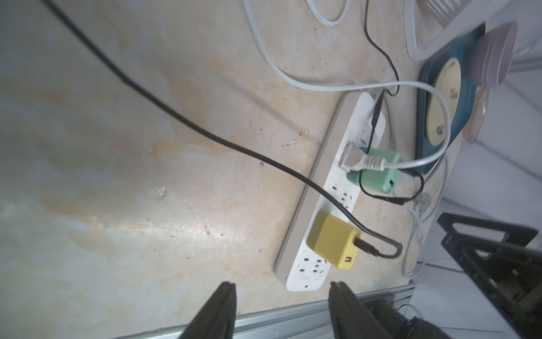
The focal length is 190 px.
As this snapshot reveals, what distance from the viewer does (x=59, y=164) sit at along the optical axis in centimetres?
10.5

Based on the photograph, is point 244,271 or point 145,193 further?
point 244,271

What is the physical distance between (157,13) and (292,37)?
4.18 inches

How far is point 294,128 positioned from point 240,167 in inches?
2.70

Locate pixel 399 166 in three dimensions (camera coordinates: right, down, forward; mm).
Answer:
(118, -5, 177)

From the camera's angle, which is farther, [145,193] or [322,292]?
[322,292]

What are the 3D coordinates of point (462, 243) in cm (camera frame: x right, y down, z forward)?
(16.0, 5.6, 16.0)

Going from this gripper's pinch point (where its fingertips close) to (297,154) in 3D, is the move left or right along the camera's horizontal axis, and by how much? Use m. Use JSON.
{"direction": "right", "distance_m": 0.027}

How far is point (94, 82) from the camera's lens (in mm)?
105

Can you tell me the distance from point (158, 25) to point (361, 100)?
0.613 feet

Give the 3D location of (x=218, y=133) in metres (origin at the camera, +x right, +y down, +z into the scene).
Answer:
(-0.044, -0.029, 0.151)

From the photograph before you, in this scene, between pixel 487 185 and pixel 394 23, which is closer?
pixel 394 23

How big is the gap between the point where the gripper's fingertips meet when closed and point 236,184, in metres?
0.092

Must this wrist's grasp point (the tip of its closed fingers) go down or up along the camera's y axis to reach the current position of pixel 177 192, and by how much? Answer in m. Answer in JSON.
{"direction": "up", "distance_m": 0.036}

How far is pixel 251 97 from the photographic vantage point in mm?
161

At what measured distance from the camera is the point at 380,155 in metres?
0.201

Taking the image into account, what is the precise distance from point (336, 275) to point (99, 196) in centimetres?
32.5

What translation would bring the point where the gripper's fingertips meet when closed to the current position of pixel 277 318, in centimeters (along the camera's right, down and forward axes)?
(0.5, 12.6, 15.0)

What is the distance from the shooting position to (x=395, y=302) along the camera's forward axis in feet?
1.664

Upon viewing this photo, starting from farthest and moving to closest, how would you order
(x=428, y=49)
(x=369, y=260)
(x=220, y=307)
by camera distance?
(x=369, y=260) → (x=428, y=49) → (x=220, y=307)

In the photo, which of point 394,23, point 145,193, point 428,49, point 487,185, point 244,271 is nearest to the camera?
point 145,193

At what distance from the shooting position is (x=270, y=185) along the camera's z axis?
0.193 metres

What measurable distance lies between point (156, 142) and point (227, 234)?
9.6cm

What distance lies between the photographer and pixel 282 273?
207 mm

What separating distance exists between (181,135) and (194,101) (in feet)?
0.081

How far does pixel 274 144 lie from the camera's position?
185 mm

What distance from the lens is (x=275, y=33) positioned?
16.0 centimetres
